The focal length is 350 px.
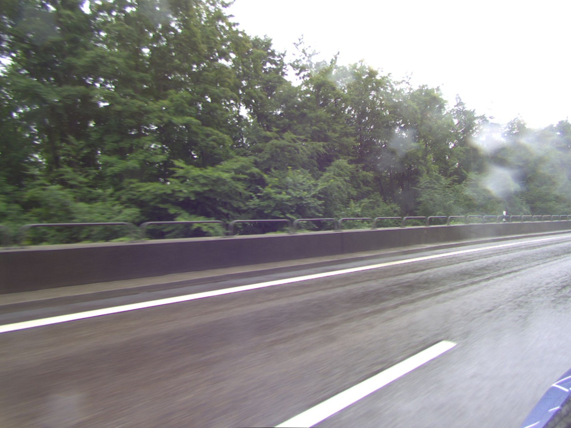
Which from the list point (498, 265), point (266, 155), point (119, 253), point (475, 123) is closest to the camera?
point (119, 253)

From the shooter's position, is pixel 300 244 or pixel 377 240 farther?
pixel 377 240

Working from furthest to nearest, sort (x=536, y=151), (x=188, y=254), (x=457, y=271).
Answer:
(x=536, y=151), (x=457, y=271), (x=188, y=254)

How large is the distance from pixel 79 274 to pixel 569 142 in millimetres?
72693

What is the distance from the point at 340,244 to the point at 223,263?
4.28m

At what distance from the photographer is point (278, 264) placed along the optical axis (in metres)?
8.96

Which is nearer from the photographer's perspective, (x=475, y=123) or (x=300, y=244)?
(x=300, y=244)

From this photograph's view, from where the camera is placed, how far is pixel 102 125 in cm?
1627

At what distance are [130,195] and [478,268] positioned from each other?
577 inches

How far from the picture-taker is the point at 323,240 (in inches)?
425

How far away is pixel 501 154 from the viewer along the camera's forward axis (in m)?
45.3

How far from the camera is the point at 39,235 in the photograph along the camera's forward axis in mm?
15719

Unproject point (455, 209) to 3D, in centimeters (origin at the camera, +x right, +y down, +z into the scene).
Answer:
(1461, -33, 3075)

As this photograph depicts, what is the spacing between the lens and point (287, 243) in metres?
9.86

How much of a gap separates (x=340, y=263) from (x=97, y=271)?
6.18m

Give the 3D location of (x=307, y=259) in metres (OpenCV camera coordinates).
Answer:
(0.62, 1.22, 9.80)

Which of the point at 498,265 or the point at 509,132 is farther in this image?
the point at 509,132

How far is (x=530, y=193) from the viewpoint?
1761 inches

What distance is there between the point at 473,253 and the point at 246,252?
8.39 meters

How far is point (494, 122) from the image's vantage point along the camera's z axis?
45.7m

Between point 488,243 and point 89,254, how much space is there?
1588 cm

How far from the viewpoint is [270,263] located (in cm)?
915

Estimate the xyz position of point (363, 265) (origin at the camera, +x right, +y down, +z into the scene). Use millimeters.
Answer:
(2089, 1338, 9595)
